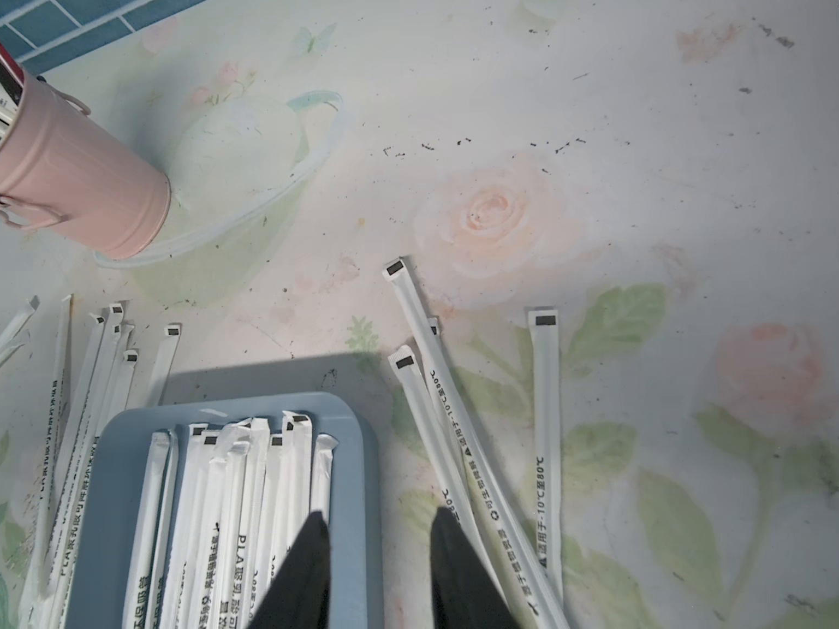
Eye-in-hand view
Q1. From the gripper's perspective, how far above or below its aim is the pink cup?
A1. Up: 5.3 cm.

Q2. side-to-side offset of the pink cup from fingertips
A2. Left: 23.2 cm.

Q3. The pink cup: still ahead of the fingertips after they advance 50 cm in the direction they face? Answer yes or no.
A3. No.

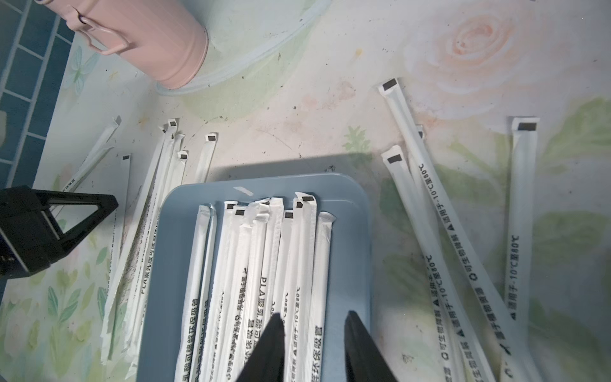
Q4. From the gripper's perspective, how far above or below its aim is the pink cup?
A4. Up: 13.3 cm.

Q5. side-to-side offset of the pink cup from fingertips
A5. Left: 16.8 cm.

Q6. The pink cup: still ahead of the fingertips after they advance 40 cm in the direction they face? Answer yes or no.
A6. No.

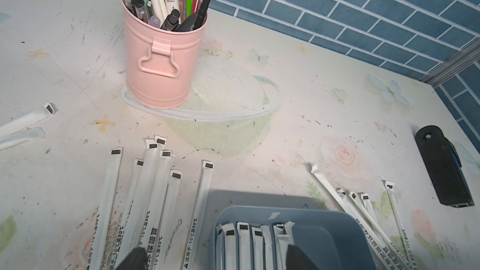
Q7. From the gripper's perspective, how far above or below its aim is the pink cup?
A7. Up: 5.9 cm.

Q8. side-to-side offset of the pink cup from fingertips
A8. Left: 5.4 cm.

Q9. The pink cup: still ahead of the fingertips after they advance 35 cm in the direction they face? Answer yes or no.
A9. No.

